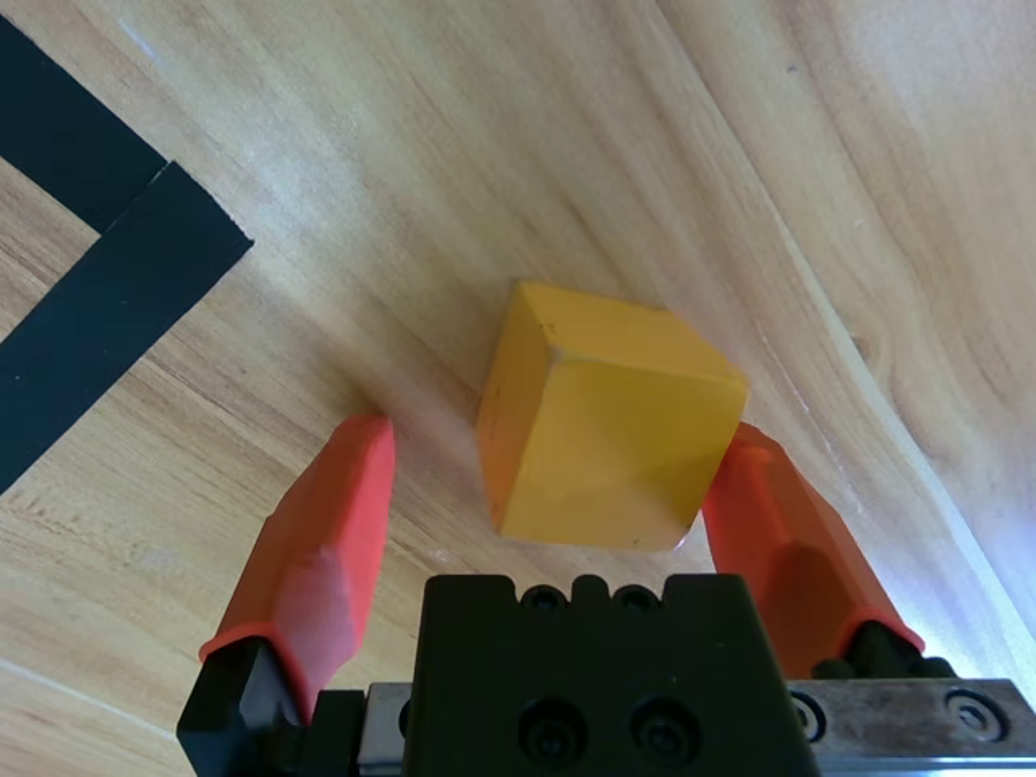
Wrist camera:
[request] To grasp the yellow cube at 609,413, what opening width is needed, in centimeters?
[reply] roughly 5.2cm
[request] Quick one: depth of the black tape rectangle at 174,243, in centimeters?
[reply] roughly 12.3cm
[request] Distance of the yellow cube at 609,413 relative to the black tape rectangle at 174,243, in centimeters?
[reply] roughly 9.0cm
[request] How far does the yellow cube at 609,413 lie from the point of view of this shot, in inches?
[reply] roughly 4.3in
